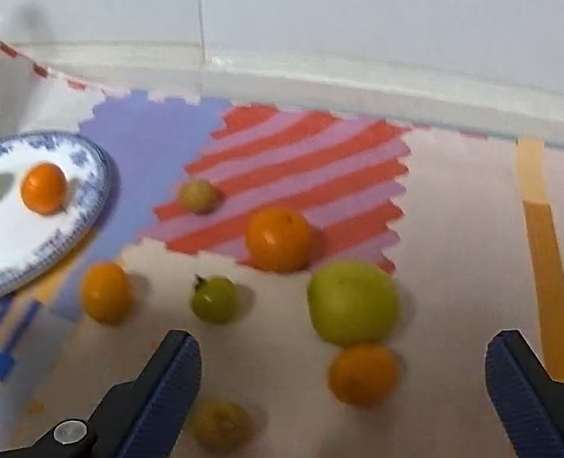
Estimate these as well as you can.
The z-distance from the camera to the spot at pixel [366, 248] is 32cm.
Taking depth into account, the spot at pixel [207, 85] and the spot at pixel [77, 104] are 16cm apart.
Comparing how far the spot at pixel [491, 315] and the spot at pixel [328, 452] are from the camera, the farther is the spot at pixel [491, 315].
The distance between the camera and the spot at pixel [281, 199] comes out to 36cm.
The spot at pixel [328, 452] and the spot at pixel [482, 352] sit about 11cm from each other.
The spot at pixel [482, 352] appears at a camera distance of 25cm.
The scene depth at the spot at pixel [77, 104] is 48cm.
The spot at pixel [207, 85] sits 46cm from the camera.
